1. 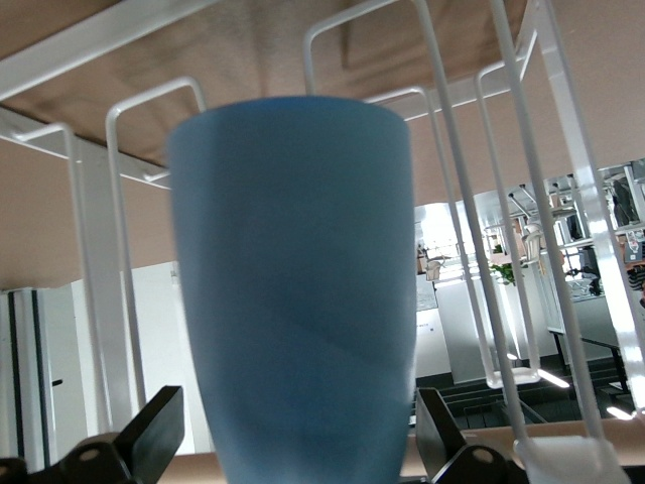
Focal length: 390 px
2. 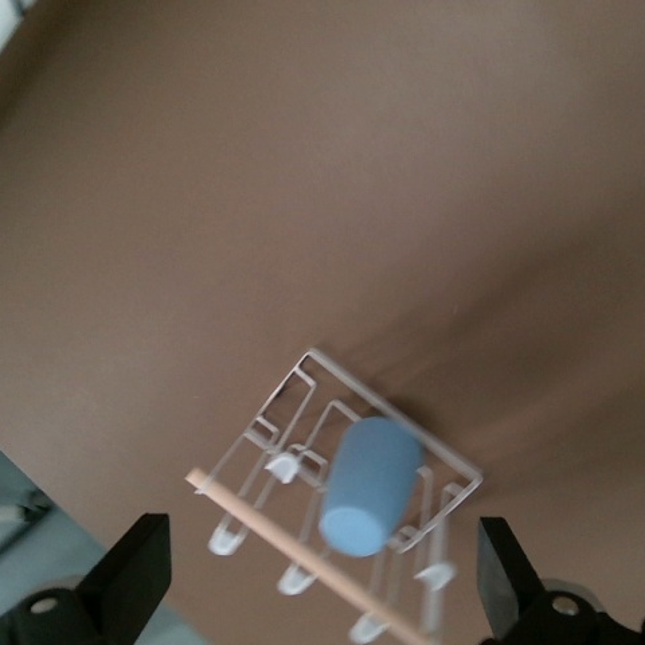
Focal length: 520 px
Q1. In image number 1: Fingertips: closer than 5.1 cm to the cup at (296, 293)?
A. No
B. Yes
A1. A

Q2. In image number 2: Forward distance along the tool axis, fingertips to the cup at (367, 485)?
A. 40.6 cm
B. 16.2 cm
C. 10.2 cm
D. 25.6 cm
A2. D

